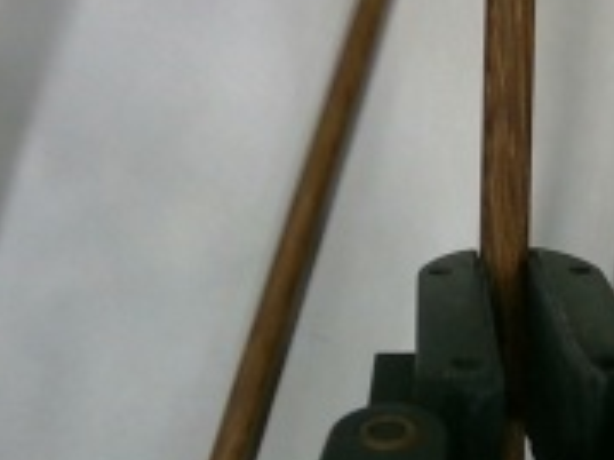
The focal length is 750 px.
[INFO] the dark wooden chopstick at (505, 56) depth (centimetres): 9
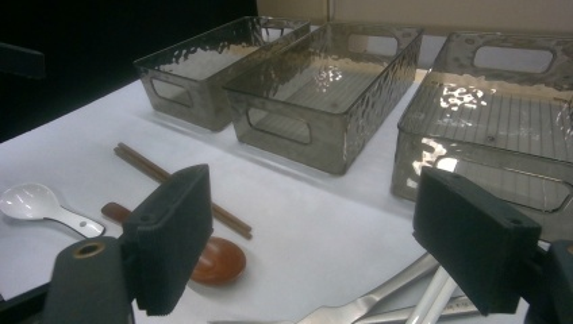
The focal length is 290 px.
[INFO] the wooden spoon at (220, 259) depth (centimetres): 23
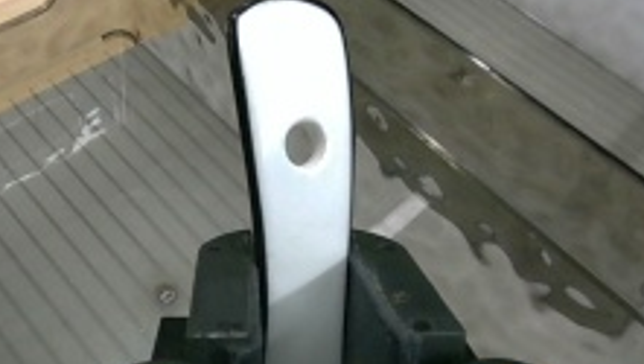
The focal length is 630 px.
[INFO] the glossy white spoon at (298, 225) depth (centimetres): 8
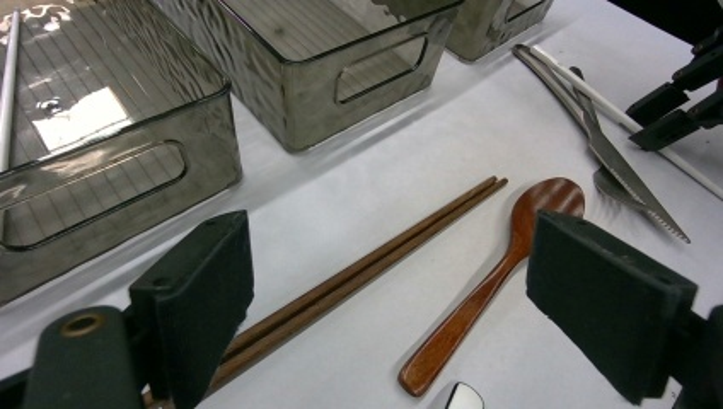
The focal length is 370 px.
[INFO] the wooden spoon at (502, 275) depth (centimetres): 22
